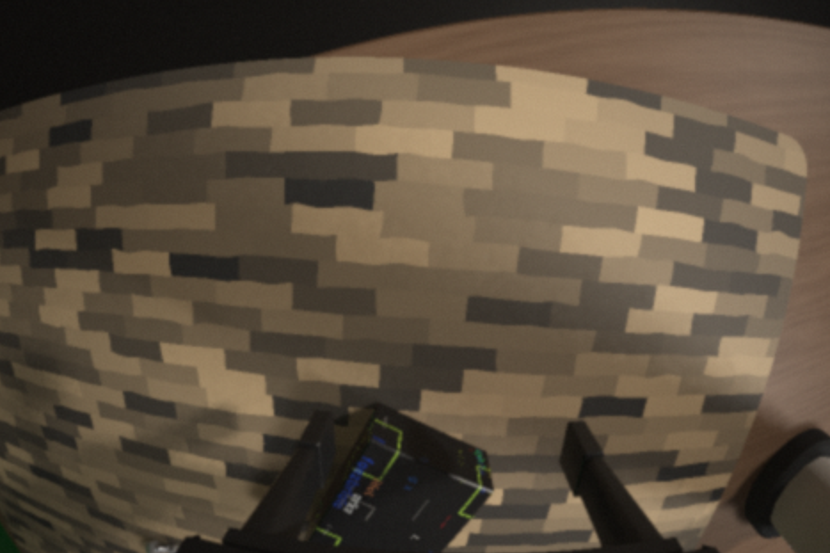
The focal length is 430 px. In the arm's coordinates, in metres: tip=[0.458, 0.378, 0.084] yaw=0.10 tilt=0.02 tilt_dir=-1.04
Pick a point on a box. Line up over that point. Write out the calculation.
Box: at (402, 488)
Going straight down, the gripper lands at: (445, 375)
Gap right in the picture ≈ -0.017 m
Gap up in the picture ≈ -0.041 m
Picture right, in the arm's axes = (cos(yaw), sin(yaw)) = (cos(0.10), sin(0.10)) = (0.995, 0.100)
Picture up, in the arm's axes = (-sin(yaw), cos(yaw)) = (-0.100, 0.995)
Move = gap right * picture right + gap up * picture up = -0.017 * (0.995, 0.100) + (-0.041) * (-0.100, 0.995) = (-0.013, -0.042) m
Goal = tip + move = (0.458, 0.378) + (-0.013, -0.042) = (0.445, 0.336) m
Distance to move = sqrt((-0.013)^2 + (-0.042)^2) = 0.044 m
Lined up to begin with (within 0.02 m)? 0.044 >= 0.02, so no
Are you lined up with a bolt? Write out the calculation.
Bolt: at (159, 548)
Going straight down, the gripper lands at: (445, 375)
Gap right in the picture ≈ -0.195 m
Gap up in the picture ≈ -0.156 m
Picture right, in the arm's axes = (cos(yaw), sin(yaw)) = (cos(0.10), sin(0.10)) = (0.995, 0.100)
Picture up, in the arm's axes = (-sin(yaw), cos(yaw)) = (-0.100, 0.995)
Move = gap right * picture right + gap up * picture up = -0.195 * (0.995, 0.100) + (-0.156) * (-0.100, 0.995) = (-0.178, -0.175) m
Goal = tip + move = (0.458, 0.378) + (-0.178, -0.175) = (0.280, 0.203) m
Distance to move = sqrt((-0.178)^2 + (-0.175)^2) = 0.250 m
Lined up (within 0.02 m)? 0.250 >= 0.02, so no
